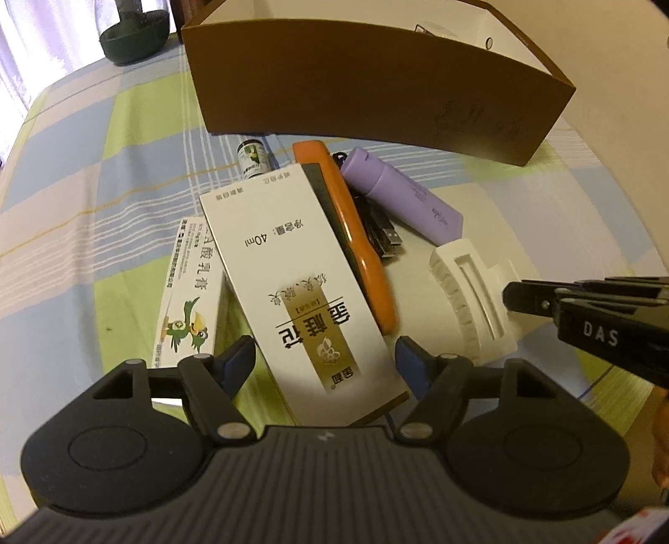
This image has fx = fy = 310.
[INFO] the spot at pixel (356, 232) z distance from camera: 19 centimetres
[INFO] the spot at pixel (217, 221) depth (from camera): 15 centimetres
[INFO] the spot at pixel (139, 346) to the white carton seen at (293, 285) straight line: 12 centimetres
